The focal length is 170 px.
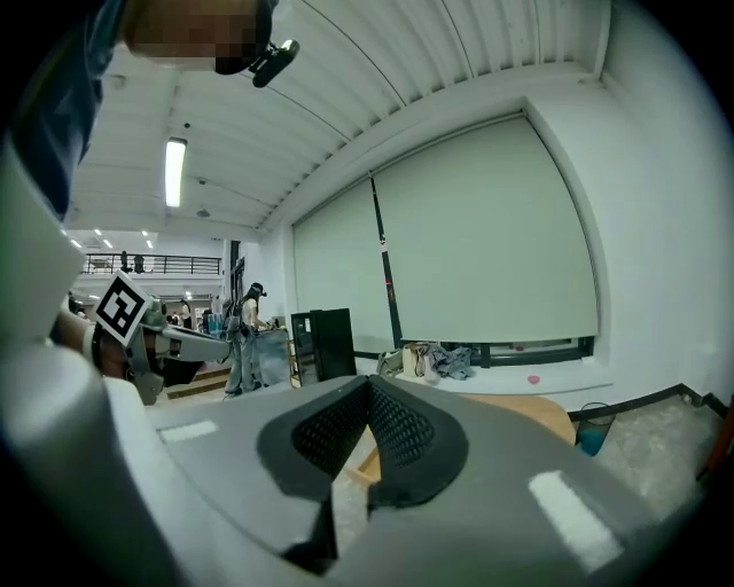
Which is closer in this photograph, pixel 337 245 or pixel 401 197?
pixel 401 197

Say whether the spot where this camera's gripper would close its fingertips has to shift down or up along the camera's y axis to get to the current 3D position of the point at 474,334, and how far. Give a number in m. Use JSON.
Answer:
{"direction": "down", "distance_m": 0.324}

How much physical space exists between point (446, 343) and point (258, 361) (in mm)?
2422

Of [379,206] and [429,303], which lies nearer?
[429,303]

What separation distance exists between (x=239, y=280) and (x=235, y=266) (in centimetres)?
88.4

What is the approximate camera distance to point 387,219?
1718mm

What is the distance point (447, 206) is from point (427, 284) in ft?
2.32

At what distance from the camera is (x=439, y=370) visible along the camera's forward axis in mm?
1207

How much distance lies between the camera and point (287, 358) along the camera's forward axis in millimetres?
2351

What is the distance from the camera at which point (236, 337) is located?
1.81 metres

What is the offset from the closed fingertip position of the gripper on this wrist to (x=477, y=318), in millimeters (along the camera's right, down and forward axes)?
(857, 187, 1133)

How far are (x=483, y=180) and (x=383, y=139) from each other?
40.33 inches

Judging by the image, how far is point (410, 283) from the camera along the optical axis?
1611mm

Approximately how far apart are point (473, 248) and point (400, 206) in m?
0.80

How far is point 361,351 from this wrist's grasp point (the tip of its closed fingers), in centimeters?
195.6

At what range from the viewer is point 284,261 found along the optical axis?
8.721 ft

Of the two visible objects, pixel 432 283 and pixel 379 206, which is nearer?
pixel 432 283

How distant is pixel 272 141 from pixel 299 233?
1.49m

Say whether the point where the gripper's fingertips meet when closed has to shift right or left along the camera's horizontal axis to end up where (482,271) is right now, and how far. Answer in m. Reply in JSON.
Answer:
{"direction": "right", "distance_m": 0.871}

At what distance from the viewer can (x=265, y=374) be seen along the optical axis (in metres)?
2.10

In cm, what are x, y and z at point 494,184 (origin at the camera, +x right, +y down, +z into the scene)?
(97.9, -82.3, 106.8)

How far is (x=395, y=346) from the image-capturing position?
5.547ft

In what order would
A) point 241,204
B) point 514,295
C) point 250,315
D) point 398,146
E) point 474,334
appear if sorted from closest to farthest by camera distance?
point 514,295, point 474,334, point 398,146, point 250,315, point 241,204

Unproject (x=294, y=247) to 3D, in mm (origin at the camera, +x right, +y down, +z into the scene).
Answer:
(-1326, -709, 2797)

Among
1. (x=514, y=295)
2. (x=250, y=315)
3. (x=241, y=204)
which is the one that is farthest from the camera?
(x=241, y=204)

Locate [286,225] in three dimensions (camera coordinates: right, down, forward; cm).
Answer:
(-147.5, -109.4, 273.3)

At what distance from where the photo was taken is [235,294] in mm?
5638
